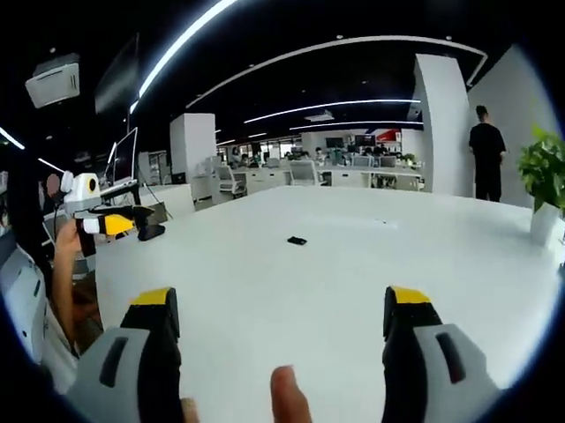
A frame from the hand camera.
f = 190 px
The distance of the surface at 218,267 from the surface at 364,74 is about 453.3cm.
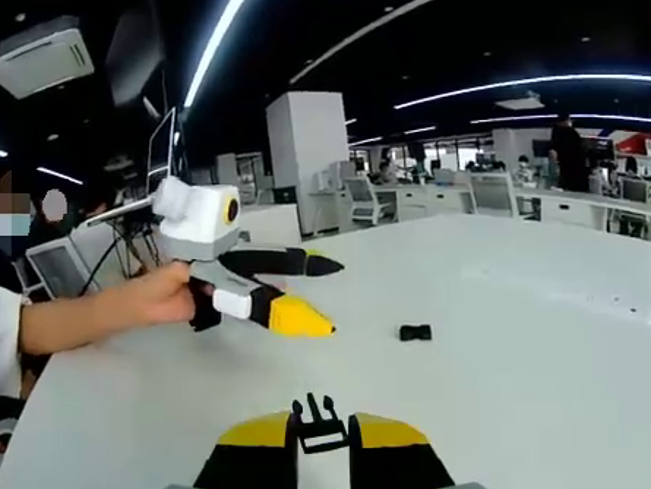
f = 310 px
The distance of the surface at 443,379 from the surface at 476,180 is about 253.2cm.
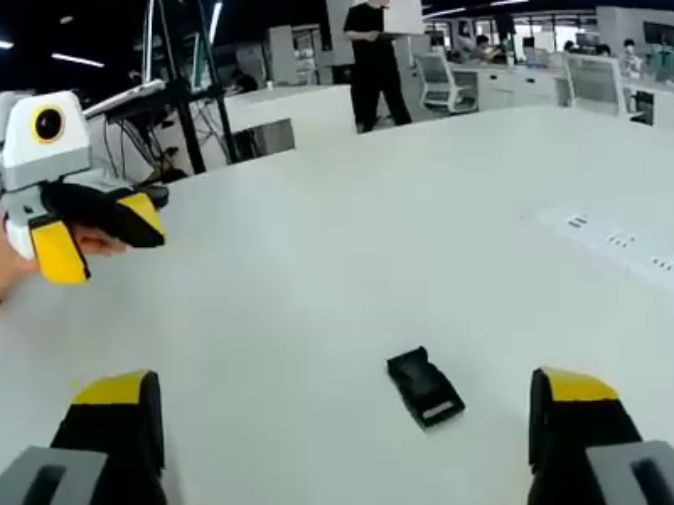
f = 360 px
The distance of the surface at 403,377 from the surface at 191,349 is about 12.4cm.
